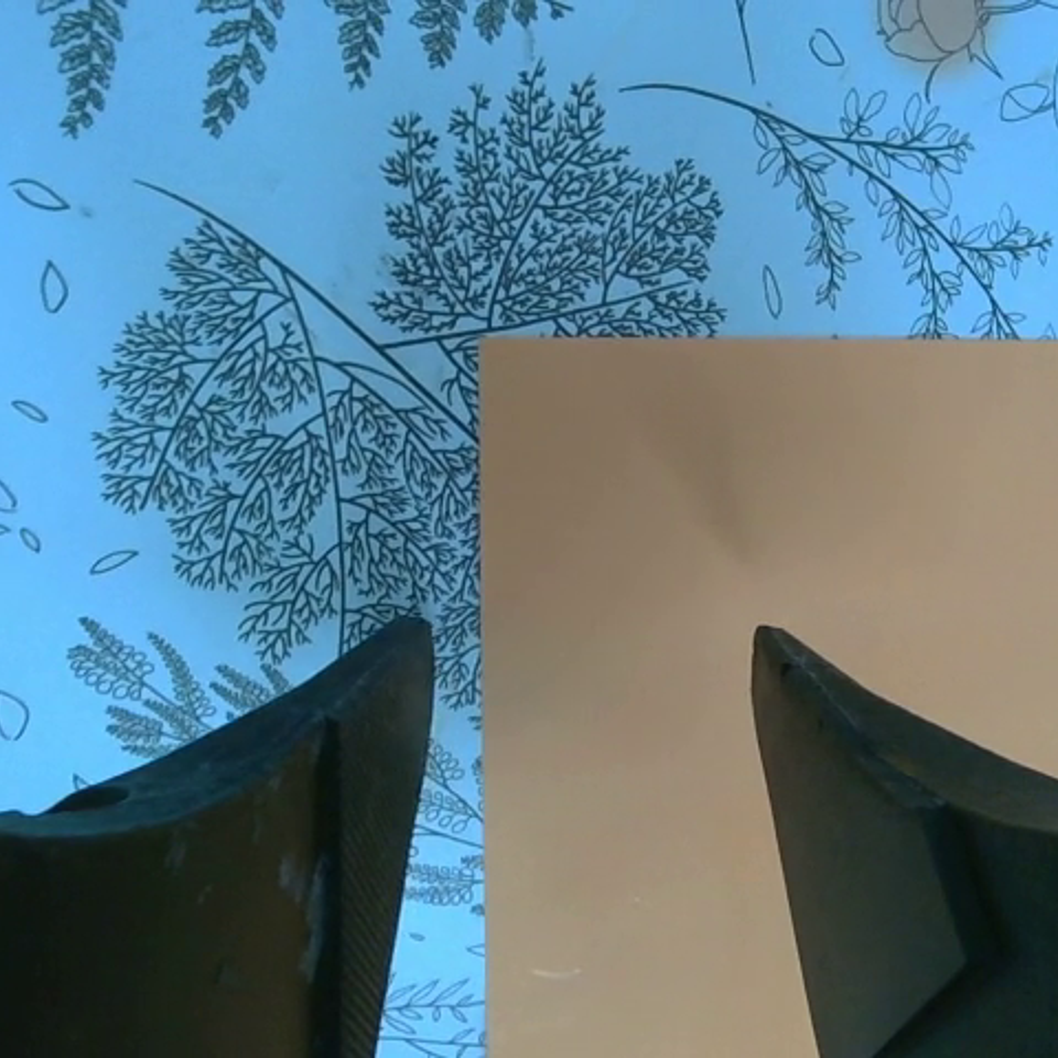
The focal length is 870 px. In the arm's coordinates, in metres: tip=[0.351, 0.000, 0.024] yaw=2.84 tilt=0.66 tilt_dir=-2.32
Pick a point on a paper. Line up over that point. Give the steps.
Paper: at (1028, 538)
Where the gripper would land: (568, 613)
Gap right in the image: about 0.101 m
Gap up in the image: about 0.005 m
Image right, in the arm's axes = (cos(yaw), sin(yaw)) = (cos(2.84), sin(2.84)) = (-0.955, 0.297)
Image up, in the arm's axes = (-sin(yaw), cos(yaw)) = (-0.297, -0.955)
Move = gap right * image right + gap up * image up = 0.101 * (-0.955, 0.297) + 0.005 * (-0.297, -0.955) = (-0.098, 0.025) m
Goal = tip + move = (0.351, 0.000) + (-0.098, 0.025) = (0.253, 0.025) m
Distance to move = sqrt((-0.098)^2 + 0.025^2) = 0.101 m
Lined up before the move (within 0.02 m)? 0.101 >= 0.02, so no
